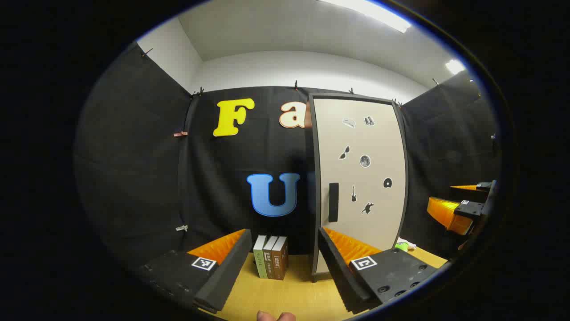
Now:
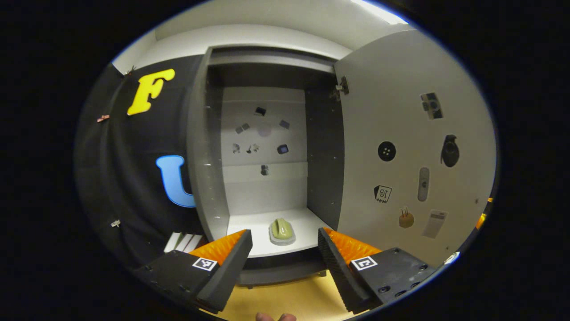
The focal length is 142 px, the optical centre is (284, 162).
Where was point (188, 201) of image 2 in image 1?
[273, 211]
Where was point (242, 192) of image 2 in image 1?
hidden
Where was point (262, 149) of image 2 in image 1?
hidden
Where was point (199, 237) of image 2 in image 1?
[284, 238]
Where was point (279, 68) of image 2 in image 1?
hidden
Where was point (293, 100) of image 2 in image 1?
hidden
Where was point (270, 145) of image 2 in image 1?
hidden
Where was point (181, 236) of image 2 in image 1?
[266, 237]
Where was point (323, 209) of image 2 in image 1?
hidden
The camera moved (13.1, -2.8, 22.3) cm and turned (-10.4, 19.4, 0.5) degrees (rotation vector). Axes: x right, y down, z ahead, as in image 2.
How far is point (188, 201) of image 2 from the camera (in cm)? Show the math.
Match in image 1: (273, 211)
Lens distortion: too large to triangulate
Estimated depth ~ 55.4 cm
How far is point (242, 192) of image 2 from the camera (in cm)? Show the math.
Match in image 1: hidden, so can't triangulate
Estimated depth ~ 54.1 cm
